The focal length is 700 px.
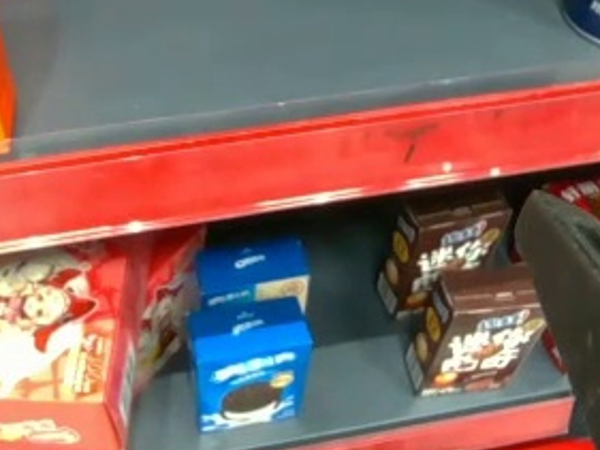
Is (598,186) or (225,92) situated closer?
(225,92)

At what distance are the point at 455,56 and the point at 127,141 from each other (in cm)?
16.4

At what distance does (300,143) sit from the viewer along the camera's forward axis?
31.8 centimetres

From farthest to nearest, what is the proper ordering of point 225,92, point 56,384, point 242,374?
point 242,374, point 56,384, point 225,92

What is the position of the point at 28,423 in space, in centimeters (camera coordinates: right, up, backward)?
(-17.5, -12.9, -42.9)

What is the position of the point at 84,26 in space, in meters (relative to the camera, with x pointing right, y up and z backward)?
(-0.110, 0.102, -0.350)

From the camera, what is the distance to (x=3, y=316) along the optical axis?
443mm

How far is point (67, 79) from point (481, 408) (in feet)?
1.76

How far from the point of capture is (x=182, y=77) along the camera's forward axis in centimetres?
32.8

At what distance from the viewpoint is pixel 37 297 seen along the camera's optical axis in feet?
1.49

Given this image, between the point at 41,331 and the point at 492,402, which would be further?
the point at 492,402

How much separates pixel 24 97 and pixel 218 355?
30.6cm

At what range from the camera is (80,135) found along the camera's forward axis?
11.78 inches

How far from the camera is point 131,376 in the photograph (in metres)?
0.47

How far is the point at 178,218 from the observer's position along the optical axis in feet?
1.04

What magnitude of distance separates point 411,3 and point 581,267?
0.29m

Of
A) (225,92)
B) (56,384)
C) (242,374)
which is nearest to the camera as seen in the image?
(225,92)

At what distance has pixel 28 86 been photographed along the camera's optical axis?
31.7 centimetres

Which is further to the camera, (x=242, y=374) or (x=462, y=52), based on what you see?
(x=242, y=374)

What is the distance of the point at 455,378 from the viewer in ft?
2.24

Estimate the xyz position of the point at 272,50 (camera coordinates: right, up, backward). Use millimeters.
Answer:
(-15, 86, -348)

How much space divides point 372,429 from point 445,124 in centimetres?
41.9

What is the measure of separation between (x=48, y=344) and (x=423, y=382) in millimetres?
382
